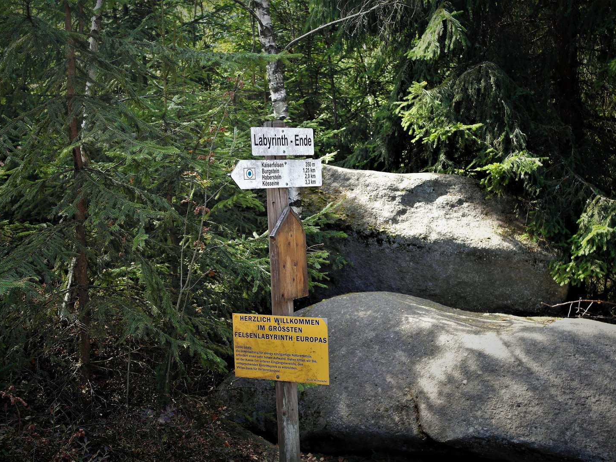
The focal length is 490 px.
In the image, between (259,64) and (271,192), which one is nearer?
(271,192)

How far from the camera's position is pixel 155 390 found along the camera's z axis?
4.41 m

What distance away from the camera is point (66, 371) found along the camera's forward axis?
436 cm

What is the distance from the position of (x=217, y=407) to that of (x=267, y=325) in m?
1.43

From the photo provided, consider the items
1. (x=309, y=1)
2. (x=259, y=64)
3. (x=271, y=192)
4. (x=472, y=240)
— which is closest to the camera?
(x=271, y=192)

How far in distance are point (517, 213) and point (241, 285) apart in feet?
13.9

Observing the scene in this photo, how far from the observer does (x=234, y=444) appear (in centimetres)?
424

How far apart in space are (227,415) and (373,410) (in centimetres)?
137

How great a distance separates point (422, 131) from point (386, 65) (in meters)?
2.85

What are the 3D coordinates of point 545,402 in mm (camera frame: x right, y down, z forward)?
(2004, 1444, 4081)

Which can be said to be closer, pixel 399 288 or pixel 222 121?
pixel 222 121

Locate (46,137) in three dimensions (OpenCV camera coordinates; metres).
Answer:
(-2.09, -0.74, 3.93)

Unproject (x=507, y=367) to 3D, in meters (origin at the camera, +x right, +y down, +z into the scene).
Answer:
(1.78, 1.22, 4.33)

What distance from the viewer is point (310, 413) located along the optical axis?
185 inches

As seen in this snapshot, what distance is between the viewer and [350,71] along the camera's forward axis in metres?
12.0

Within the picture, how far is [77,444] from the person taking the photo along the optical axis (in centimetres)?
378

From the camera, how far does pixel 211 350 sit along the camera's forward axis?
177 inches

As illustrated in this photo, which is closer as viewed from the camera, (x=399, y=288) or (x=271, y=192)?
(x=271, y=192)

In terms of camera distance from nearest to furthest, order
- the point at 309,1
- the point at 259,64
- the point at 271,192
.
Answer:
1. the point at 271,192
2. the point at 259,64
3. the point at 309,1

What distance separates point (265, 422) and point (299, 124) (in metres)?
6.45

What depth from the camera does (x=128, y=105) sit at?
203 inches

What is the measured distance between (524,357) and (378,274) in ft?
9.44

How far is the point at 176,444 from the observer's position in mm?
3822
